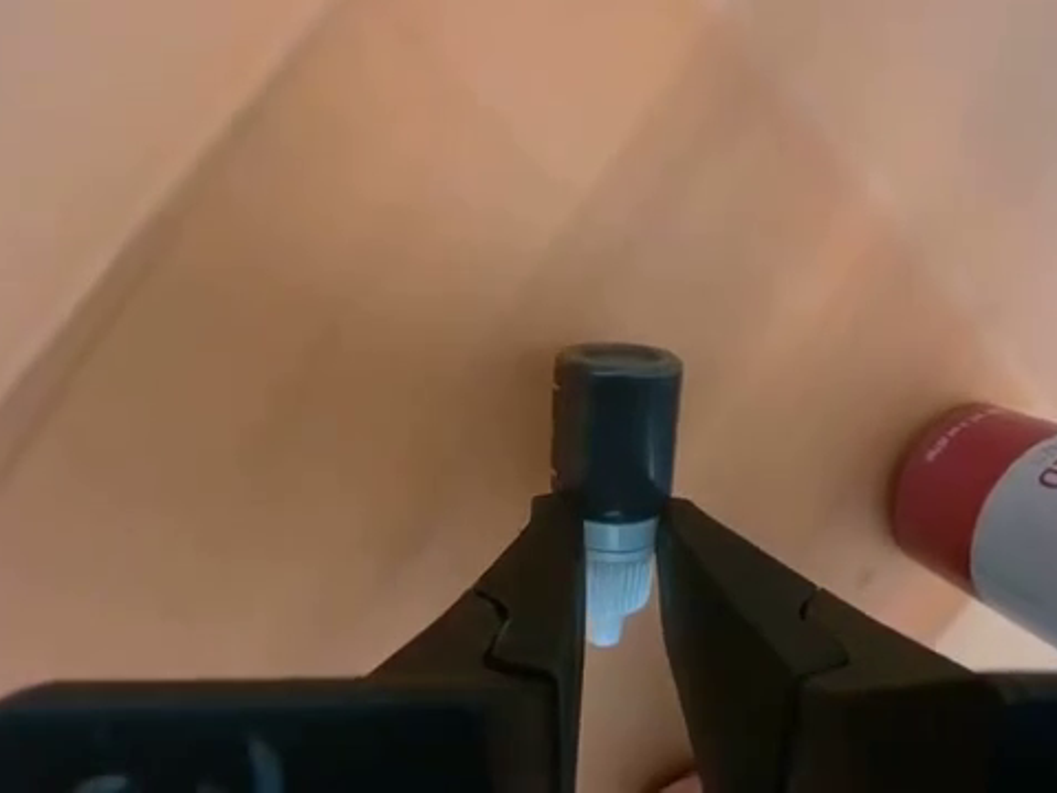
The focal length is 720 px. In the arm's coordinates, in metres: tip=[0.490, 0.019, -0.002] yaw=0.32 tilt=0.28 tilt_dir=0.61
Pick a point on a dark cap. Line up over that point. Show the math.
Dark cap: at (617, 419)
Where the gripper would land: (621, 523)
Offset right in the picture ≈ -0.004 m
Offset up in the picture ≈ 0.020 m
Picture right, in the arm's axes = (cos(yaw), sin(yaw)) = (cos(0.32), sin(0.32)) = (0.949, 0.315)
Picture up, in the arm's axes = (-sin(yaw), cos(yaw)) = (-0.315, 0.949)
Move = offset right × picture right + offset up × picture up = -0.004 × (0.949, 0.315) + 0.020 × (-0.315, 0.949) = (-0.010, 0.018) m
Target = tip + move = (0.490, 0.019) + (-0.010, 0.018) = (0.480, 0.037) m
Distance to move = √((-0.010)² + 0.018²) = 0.021 m
Lined up to begin with (within 0.02 m)? 0.021 ≥ 0.02, so no
